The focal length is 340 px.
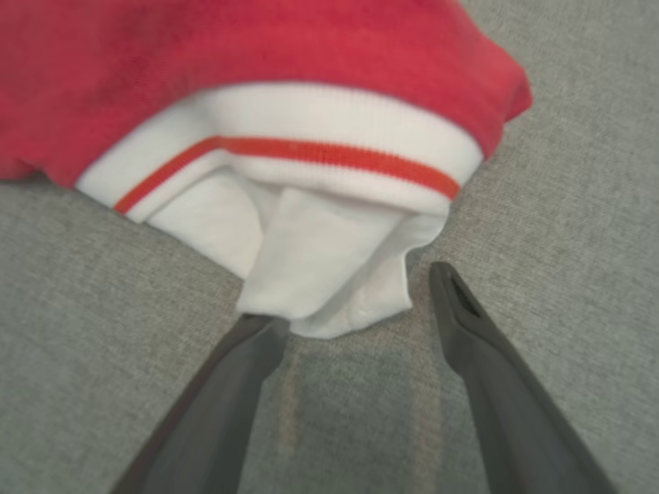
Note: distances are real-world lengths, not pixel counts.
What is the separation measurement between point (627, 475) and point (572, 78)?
0.13 metres

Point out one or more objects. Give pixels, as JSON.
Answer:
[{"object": "white cuff", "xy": [322, 274]}]

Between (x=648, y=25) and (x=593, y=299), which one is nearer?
(x=593, y=299)

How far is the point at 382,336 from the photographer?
0.10 meters

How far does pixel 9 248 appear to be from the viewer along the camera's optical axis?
108 millimetres

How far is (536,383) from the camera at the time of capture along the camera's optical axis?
6.6 cm

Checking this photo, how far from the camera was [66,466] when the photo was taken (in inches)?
3.68

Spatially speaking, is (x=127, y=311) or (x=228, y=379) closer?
(x=228, y=379)

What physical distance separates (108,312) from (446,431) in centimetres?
10.3

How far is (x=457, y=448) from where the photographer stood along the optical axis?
90mm

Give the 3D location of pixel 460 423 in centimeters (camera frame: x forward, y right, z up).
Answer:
(9.1, 3.6, -4.9)

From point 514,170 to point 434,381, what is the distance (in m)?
0.07

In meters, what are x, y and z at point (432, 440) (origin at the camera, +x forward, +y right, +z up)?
(0.090, 0.028, -0.053)

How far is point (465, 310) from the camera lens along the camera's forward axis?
0.08 metres

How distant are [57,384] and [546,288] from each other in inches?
5.76

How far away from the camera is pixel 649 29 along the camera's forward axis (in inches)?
4.71

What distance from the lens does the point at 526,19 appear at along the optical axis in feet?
0.39
